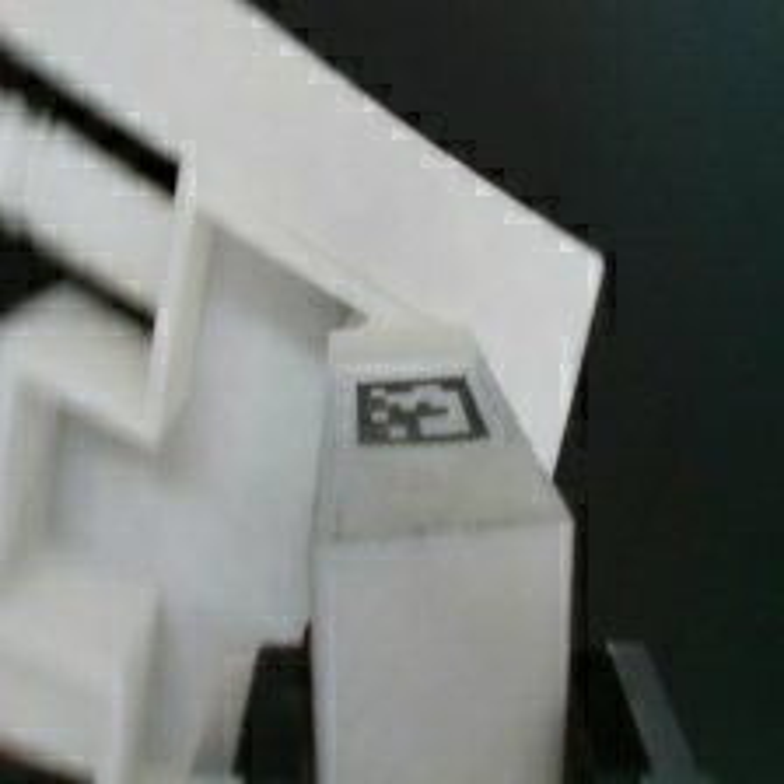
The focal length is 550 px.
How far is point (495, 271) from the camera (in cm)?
12.6
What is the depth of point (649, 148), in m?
0.153
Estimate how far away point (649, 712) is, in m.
0.075
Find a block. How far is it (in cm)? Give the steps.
Pixel: (428, 526)
Edges: (316, 553), (572, 553)
Span in pixels = 572 - 316 = 256 px
Actual span: about 3.0 cm
Depth = focal length * actual span / span in pixels = 550 * 3.0 / 256 = 6.4 cm
